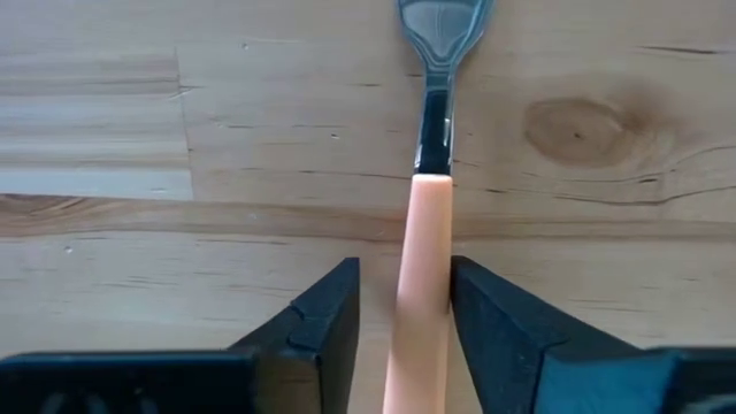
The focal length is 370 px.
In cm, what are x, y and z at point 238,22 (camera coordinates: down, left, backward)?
(-4.6, 3.4, -9.2)

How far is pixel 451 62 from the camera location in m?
0.089

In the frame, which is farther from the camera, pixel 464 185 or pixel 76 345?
pixel 76 345

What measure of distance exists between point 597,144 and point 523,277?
4.1 centimetres

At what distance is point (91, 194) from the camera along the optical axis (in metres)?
0.109

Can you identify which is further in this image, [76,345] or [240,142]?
[76,345]

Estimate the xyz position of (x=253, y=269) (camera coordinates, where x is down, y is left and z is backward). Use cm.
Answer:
(1.9, 3.7, -11.2)

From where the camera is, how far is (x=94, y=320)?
0.403 ft

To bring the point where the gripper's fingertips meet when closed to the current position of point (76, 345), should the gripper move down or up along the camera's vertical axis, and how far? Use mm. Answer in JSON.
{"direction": "down", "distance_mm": 29}

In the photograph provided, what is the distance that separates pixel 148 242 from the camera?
112 mm

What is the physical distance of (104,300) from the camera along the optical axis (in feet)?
0.394

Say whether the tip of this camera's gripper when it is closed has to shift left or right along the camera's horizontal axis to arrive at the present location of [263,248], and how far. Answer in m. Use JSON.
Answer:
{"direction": "left", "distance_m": 0.044}

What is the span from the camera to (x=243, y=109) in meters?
0.098

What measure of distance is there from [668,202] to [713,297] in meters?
0.033

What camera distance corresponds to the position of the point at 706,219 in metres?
0.098

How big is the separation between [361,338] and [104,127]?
0.096m

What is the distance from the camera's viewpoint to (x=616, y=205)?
0.098 metres

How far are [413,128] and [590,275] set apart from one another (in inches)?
2.56

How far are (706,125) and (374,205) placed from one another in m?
0.085

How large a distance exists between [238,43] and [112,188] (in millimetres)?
57

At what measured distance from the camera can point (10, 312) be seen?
124 millimetres

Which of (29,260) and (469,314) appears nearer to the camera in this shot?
(469,314)

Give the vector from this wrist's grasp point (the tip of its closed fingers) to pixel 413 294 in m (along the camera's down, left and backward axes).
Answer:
(0.004, 0.001, 0.014)

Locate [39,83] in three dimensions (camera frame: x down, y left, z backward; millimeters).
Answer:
(-34, 91, -100)

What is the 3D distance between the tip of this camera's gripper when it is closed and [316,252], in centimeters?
2.8
